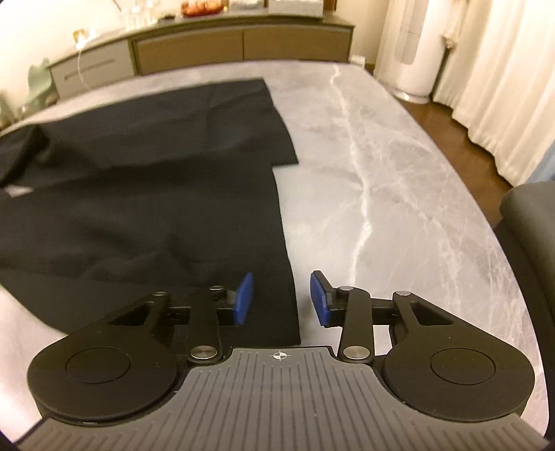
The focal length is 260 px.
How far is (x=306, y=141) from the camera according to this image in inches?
10.72

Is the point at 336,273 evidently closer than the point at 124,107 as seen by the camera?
Yes

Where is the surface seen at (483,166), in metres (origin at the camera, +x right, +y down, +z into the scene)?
(1.077, -0.298, 1.069)

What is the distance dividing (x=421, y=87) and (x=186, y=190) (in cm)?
163.0

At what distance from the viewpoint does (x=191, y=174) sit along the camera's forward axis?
223mm

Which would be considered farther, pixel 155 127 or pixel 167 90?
pixel 167 90

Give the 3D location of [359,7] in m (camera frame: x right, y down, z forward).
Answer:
(0.481, -1.350, 1.167)

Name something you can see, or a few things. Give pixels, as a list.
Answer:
- dark chair (531,222)

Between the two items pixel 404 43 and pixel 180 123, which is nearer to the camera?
pixel 180 123

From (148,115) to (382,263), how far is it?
13.30 inches

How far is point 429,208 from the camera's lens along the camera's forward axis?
22.1 centimetres

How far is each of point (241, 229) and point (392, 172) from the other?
16.4 centimetres

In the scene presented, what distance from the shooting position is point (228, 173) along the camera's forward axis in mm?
224

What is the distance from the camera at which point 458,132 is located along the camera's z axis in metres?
1.24

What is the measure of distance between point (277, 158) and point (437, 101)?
1.71 metres

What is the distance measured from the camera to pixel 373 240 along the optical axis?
19.7 centimetres

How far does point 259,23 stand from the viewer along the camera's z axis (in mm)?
989

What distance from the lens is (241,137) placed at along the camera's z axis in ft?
0.87
